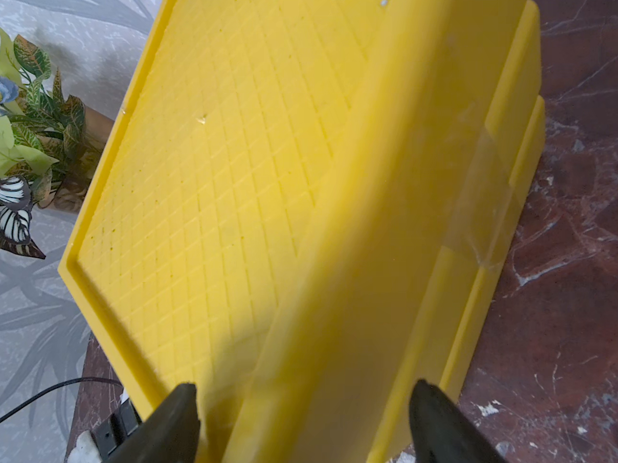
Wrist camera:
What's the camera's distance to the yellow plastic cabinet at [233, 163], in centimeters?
About 12.0cm

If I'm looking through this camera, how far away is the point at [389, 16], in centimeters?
About 8.0cm

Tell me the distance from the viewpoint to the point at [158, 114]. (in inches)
About 6.8in

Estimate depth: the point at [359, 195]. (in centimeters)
About 7.9cm

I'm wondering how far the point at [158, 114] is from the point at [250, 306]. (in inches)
About 5.0in

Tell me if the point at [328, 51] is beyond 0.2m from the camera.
No

